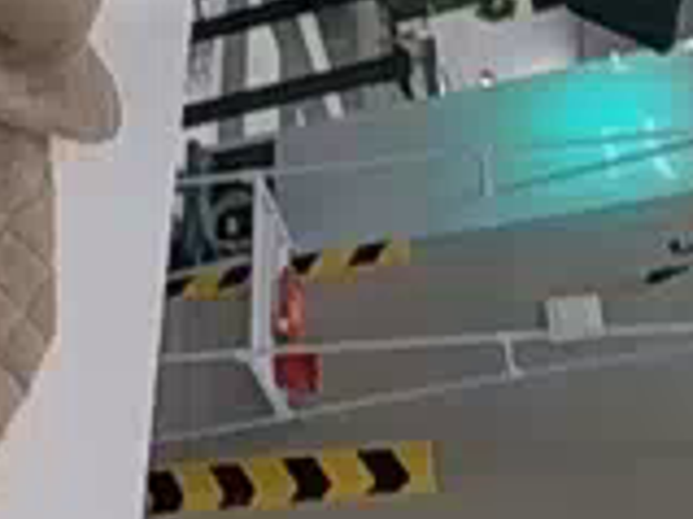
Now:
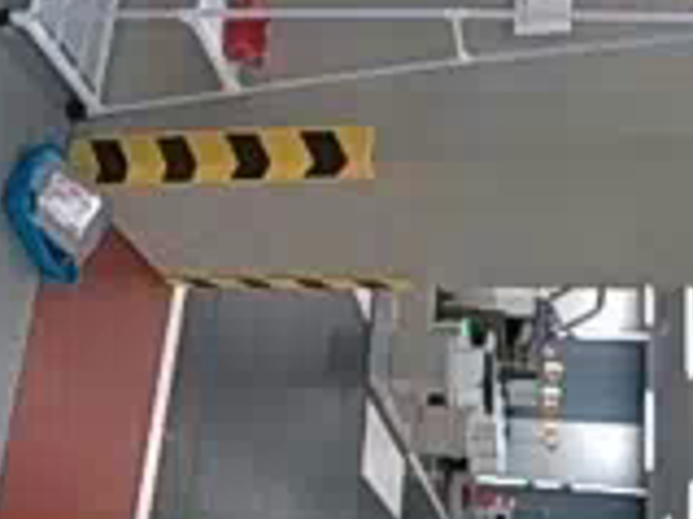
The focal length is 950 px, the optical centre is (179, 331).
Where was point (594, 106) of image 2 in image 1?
[650, 410]
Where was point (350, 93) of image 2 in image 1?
[402, 410]
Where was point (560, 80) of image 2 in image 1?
[609, 386]
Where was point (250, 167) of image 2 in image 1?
[310, 490]
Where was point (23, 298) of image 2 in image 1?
out of view
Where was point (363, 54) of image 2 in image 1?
[408, 371]
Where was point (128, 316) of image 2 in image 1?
out of view
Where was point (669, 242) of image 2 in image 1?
out of view
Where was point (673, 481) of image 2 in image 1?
out of view
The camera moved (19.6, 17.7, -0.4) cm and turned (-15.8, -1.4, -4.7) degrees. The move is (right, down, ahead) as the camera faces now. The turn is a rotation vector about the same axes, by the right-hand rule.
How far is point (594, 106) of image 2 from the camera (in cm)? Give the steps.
In image 1: (650, 410)
Lens distortion: small
Without the rotation = (650, 410) rotated by (15.8, 1.4, 4.7) degrees = (687, 186)
Shift in x = 687 - 594 = 93 px
Pixels from centre = 687 - 179 = 508 px
Depth = (focal length × move right - pixels from centre × move ahead) / shift = (950 × 19.6 - 508 × (-0.4)) / 93 = (18620 - (-203.2)) / 93 = 18823.2 / 93 = 202.4 cm
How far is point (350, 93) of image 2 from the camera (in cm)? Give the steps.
In image 1: (402, 410)
Lens distortion: small
Without the rotation = (402, 410) rotated by (15.8, 1.4, 4.7) degrees = (433, 165)
Shift in x = 433 - 350 = 83 px
Pixels from centre = 433 - 179 = 254 px
Depth = (focal length × move right - pixels from centre × move ahead) / shift = (950 × 19.6 - 254 × (-0.4)) / 83 = (18620 - (-101.6)) / 83 = 18721.6 / 83 = 225.6 cm
